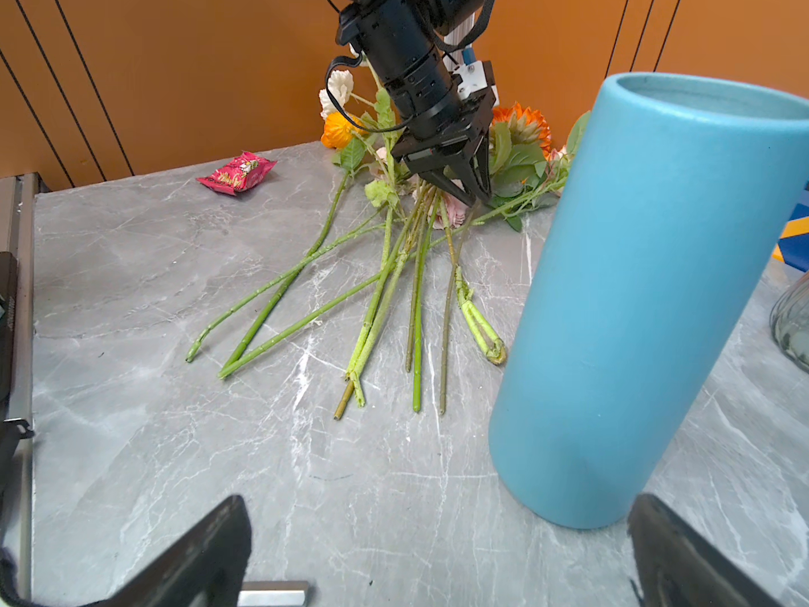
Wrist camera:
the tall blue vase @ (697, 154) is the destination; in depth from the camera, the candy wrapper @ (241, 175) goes closer
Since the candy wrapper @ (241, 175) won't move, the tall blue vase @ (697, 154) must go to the left in the image to meet it.
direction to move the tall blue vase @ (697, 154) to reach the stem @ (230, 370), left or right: left
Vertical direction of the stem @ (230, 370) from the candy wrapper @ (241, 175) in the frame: down
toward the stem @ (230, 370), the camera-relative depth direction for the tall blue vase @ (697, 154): farther
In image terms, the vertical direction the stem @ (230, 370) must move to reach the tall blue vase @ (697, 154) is up.
